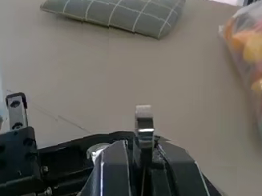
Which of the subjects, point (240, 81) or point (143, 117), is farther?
point (240, 81)

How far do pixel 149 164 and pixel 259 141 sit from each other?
0.852 feet

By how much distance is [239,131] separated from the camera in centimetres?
31.7

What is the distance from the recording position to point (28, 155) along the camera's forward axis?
0.156m

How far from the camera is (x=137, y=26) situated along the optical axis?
47.6cm

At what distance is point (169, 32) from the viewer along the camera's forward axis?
0.482 m

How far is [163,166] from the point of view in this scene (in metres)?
0.076

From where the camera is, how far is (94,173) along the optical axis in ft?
0.235

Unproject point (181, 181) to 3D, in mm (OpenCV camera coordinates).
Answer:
(11, 18, 69)

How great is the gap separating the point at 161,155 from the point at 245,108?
0.288 m

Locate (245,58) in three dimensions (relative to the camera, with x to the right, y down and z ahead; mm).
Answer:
(134, -46, 389)

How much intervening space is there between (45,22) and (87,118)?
264 millimetres

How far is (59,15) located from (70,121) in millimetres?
279

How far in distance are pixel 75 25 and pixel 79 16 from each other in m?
0.018

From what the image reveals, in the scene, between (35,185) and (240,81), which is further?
(240,81)

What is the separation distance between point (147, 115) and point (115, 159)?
0.013 m

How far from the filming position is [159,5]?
19.50 inches

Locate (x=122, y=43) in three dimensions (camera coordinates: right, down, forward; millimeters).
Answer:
(-13, -78, 466)

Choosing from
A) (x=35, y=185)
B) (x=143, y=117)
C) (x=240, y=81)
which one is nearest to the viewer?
(x=143, y=117)

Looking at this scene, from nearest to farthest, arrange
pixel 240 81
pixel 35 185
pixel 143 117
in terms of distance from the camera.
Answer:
1. pixel 143 117
2. pixel 35 185
3. pixel 240 81

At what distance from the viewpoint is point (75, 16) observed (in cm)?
50.7

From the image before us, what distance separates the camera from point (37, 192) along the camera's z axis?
5.85 inches
